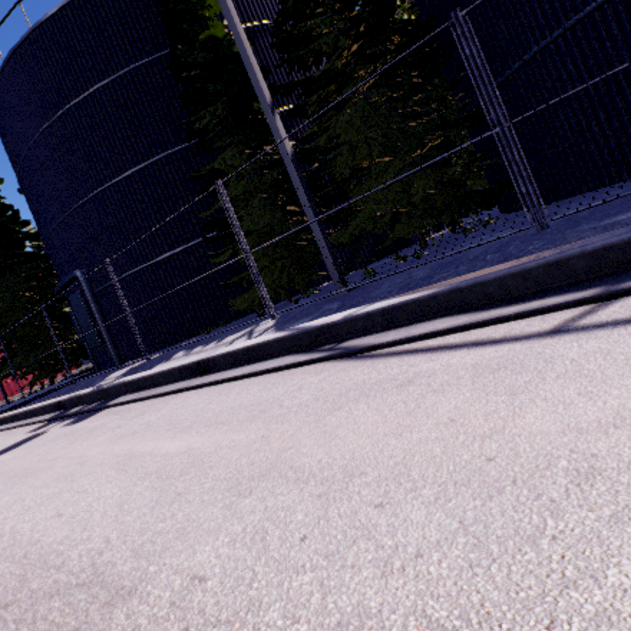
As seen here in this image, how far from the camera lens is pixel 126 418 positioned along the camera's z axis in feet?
18.0

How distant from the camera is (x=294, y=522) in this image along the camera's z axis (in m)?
1.77

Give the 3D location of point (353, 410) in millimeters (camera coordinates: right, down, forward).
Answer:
(201, 539, 2708)

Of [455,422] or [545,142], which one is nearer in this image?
[455,422]

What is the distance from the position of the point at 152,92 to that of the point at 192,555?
16.0 metres

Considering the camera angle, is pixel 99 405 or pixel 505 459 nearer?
pixel 505 459

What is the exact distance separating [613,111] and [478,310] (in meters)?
7.10

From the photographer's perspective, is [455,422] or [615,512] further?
[455,422]

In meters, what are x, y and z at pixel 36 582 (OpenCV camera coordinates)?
(-1.28, 1.22, 2.06)

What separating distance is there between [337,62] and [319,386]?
10647 millimetres

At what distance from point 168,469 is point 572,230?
496 cm

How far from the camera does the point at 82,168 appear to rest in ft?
50.3

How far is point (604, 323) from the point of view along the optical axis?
257 cm

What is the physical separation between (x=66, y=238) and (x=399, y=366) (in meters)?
17.3

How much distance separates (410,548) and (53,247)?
20.1 m

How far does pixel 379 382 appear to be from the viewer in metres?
3.05

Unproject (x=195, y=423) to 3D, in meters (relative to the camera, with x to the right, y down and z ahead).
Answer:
(-1.03, 0.91, 3.86)

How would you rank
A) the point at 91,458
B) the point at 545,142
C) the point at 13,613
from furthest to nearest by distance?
the point at 545,142, the point at 91,458, the point at 13,613

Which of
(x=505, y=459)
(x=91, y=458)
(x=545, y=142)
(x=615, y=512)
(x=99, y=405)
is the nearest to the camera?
(x=615, y=512)

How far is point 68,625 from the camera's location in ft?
5.39

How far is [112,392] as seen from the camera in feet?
25.0

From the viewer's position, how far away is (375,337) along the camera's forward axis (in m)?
4.09

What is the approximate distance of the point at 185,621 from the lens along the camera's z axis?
4.72ft
